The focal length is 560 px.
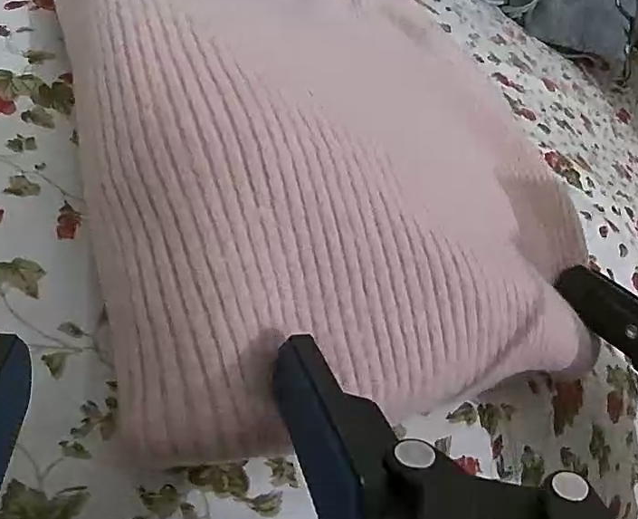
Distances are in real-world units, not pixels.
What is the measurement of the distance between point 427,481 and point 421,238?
0.084 m

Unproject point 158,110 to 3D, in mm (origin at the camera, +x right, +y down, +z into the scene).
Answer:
(-42, -40, 141)

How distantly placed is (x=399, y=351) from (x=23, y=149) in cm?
13.3

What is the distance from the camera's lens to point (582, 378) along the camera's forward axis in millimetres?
240

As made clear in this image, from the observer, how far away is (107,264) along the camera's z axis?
0.424 ft

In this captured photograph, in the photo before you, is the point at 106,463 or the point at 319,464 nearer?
the point at 319,464

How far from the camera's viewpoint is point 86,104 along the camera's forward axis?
0.149 m

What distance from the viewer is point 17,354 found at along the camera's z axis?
100mm

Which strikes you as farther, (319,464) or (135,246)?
(135,246)

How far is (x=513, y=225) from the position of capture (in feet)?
0.662

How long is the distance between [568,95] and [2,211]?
56.1 cm

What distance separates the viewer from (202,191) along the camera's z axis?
0.132m

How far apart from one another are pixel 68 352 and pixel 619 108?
76.7 centimetres

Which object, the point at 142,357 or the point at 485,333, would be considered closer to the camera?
the point at 142,357

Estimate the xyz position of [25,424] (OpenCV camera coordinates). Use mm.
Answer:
(-67, 41, 115)

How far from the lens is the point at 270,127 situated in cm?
14.8

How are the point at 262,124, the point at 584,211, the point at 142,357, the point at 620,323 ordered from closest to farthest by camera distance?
1. the point at 142,357
2. the point at 262,124
3. the point at 620,323
4. the point at 584,211

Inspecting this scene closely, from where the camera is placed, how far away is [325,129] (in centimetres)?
15.9

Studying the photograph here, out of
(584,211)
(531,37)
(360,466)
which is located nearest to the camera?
(360,466)

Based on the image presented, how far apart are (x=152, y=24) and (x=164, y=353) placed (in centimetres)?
10.6

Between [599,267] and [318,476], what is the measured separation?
28.5cm

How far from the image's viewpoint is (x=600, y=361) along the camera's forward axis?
25.7 cm

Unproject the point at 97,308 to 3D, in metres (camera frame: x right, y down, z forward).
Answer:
(-0.060, 0.014, 0.143)
